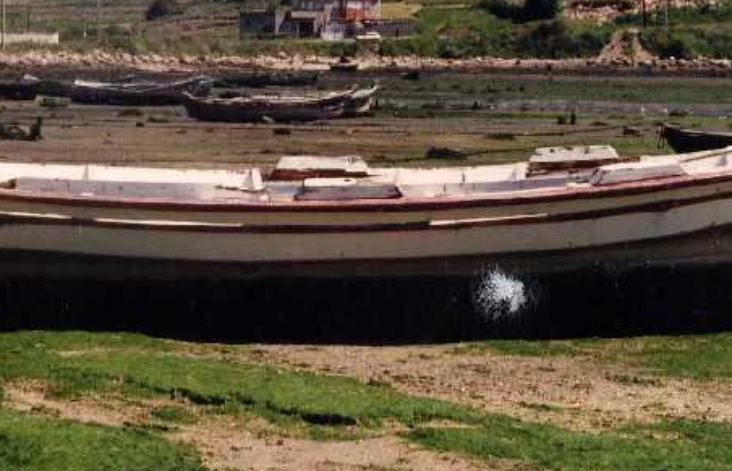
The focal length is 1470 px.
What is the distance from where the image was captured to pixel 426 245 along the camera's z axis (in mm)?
19211

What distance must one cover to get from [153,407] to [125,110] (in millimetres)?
45335

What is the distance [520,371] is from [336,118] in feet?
125

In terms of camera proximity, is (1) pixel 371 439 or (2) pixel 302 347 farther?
(2) pixel 302 347

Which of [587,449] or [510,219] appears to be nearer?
[587,449]

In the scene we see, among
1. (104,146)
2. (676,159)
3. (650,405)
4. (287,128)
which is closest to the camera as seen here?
(650,405)

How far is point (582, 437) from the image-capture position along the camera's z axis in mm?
13864

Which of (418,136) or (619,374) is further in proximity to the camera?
(418,136)

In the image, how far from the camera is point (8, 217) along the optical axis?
18590mm

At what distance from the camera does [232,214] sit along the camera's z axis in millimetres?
18771

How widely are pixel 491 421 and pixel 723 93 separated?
6715cm

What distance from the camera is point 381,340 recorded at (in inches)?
746

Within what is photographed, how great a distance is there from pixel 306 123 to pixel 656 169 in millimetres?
33330

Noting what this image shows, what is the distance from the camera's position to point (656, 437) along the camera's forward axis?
14.1 metres

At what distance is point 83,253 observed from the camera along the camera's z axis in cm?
1878

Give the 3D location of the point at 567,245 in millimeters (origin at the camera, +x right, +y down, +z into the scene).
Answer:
(2678, 128, 19697)

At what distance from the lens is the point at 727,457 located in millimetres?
13346

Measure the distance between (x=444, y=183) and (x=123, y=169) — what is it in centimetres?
476

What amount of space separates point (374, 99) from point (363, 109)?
12.0ft

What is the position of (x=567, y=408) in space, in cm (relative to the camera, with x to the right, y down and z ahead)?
(207, 178, 1528)

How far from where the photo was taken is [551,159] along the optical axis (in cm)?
2135

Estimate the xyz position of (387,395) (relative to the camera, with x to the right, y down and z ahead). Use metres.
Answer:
(0.23, 1.66, 15.33)

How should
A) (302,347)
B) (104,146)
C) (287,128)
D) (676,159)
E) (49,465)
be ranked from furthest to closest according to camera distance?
(287,128) > (104,146) > (676,159) > (302,347) > (49,465)
